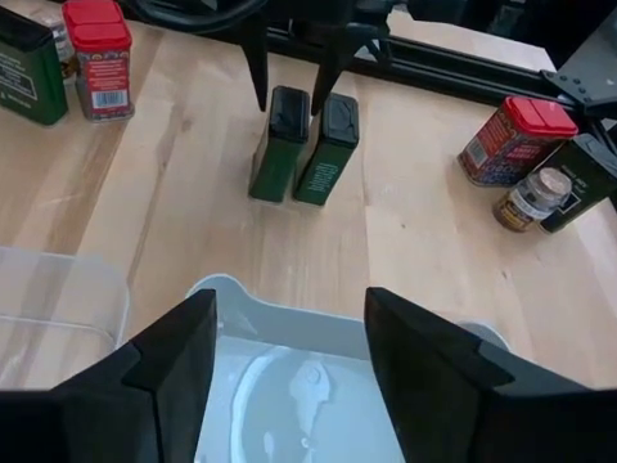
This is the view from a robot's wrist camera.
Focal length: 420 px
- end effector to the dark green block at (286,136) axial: 0.218m.
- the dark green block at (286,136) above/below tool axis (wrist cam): Up by 0.014m.
